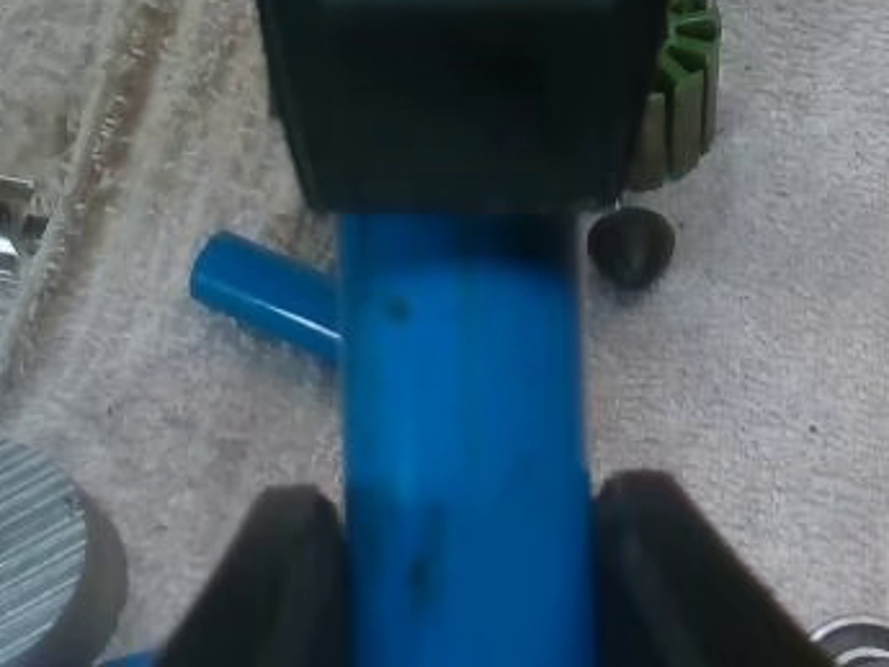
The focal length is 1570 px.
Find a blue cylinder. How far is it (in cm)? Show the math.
Pixel: (465, 477)
Endpoints: (346, 466), (583, 458)
Apparent size = √((583 - 346)² + (466 - 458)²) = 237 px
Actual size ≈ 1.4 cm
Depth = focal length × actual size / apparent size = 1570 × 1.4 / 237 = 9.3 cm
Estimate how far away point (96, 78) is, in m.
0.413
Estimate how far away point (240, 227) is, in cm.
38.4
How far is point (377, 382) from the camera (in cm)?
9.3
